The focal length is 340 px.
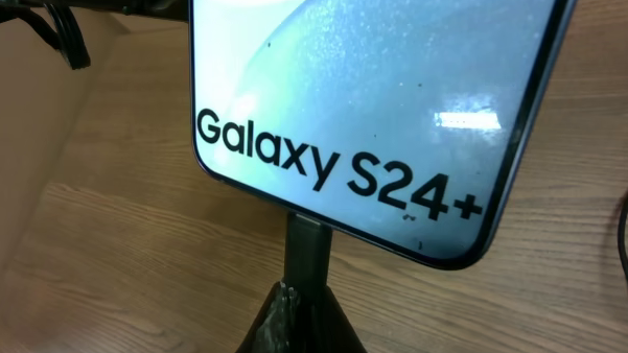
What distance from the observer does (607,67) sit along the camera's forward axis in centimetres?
35.8

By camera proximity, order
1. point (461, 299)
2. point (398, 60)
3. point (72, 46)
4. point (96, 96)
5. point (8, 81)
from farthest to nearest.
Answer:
point (96, 96)
point (8, 81)
point (461, 299)
point (72, 46)
point (398, 60)

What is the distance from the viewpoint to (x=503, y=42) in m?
0.052

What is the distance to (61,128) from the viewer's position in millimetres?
746

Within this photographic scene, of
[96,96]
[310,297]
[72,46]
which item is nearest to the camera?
[310,297]

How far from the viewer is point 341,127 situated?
6.9 centimetres

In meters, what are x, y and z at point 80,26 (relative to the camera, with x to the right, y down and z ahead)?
(-0.538, -0.346, 0.772)

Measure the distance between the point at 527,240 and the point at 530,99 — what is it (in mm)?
342

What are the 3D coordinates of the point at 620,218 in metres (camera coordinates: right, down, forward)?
(0.281, 0.039, 0.310)

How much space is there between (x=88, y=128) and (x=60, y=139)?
77 mm

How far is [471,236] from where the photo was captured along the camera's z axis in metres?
0.062

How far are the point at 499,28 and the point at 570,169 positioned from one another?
369mm

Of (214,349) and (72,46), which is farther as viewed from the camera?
(214,349)

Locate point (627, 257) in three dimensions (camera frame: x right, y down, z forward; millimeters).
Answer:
(278, 72, 300)

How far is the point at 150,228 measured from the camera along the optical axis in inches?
21.65

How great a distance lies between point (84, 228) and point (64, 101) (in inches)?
12.57

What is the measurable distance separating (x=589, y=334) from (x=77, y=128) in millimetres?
927

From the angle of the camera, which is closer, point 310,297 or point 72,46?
point 310,297

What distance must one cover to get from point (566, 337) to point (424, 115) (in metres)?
0.349

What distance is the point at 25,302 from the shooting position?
617mm

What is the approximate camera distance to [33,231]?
68.4cm

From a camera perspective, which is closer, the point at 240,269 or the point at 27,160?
the point at 240,269

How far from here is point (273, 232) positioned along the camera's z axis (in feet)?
1.493
